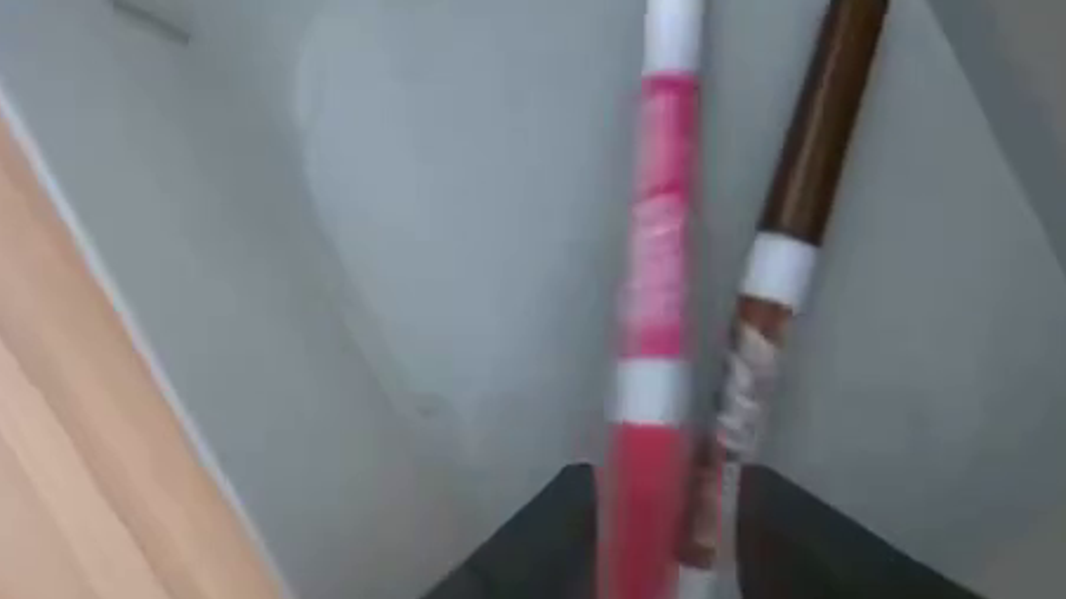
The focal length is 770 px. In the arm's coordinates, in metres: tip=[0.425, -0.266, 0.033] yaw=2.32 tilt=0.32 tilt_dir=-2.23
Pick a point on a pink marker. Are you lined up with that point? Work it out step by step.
Pink marker: pixel (649, 413)
Spot straight below the gripper: (666, 473)
Offset right in the picture ≈ -0.003 m
Offset up in the picture ≈ 0.011 m
Picture right, in the arm's axes = (cos(yaw), sin(yaw)) = (cos(2.32), sin(2.32)) = (-0.681, 0.732)
Picture up, in the arm's axes = (-sin(yaw), cos(yaw)) = (-0.732, -0.681)
Move = offset right × picture right + offset up × picture up = -0.003 × (-0.681, 0.732) + 0.011 × (-0.732, -0.681) = (-0.006, -0.010) m
Goal = tip + move = (0.425, -0.266) + (-0.006, -0.010) = (0.419, -0.276) m
Length of the move = √((-0.006)² + (-0.010)²) = 0.012 m
Lined up (within 0.02 m)? 0.012 < 0.02, so yes
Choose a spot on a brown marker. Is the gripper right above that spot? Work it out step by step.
Brown marker: pixel (781, 248)
Spot straight below the gripper: (666, 473)
Offset right in the picture ≈ 0.020 m
Offset up in the picture ≈ 0.039 m
Picture right, in the arm's axes = (cos(yaw), sin(yaw)) = (cos(2.32), sin(2.32)) = (-0.681, 0.732)
Picture up, in the arm's axes = (-sin(yaw), cos(yaw)) = (-0.732, -0.681)
Move = offset right × picture right + offset up × picture up = 0.020 × (-0.681, 0.732) + 0.039 × (-0.732, -0.681) = (-0.042, -0.012) m
Goal = tip + move = (0.425, -0.266) + (-0.042, -0.012) = (0.383, -0.278) m
Length of the move = √((-0.042)² + (-0.012)²) = 0.044 m
Lined up (within 0.02 m)? 0.044 ≥ 0.02, so no
